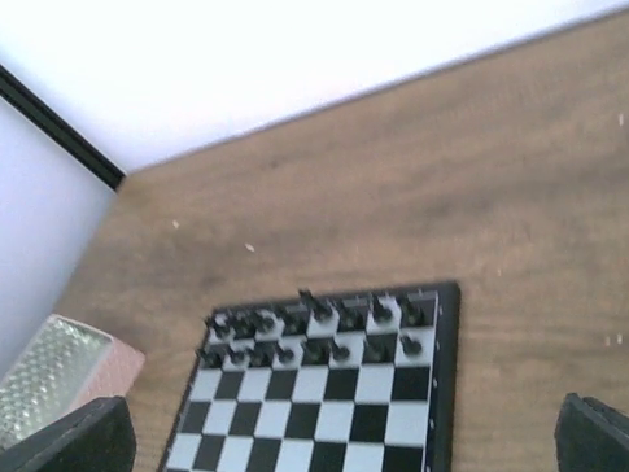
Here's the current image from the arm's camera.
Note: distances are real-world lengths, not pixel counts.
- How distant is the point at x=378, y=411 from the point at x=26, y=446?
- 35.5 centimeters
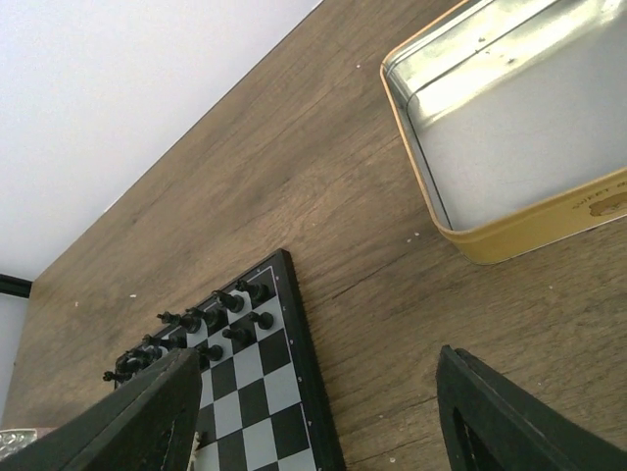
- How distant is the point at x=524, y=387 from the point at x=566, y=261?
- 8.1 centimeters
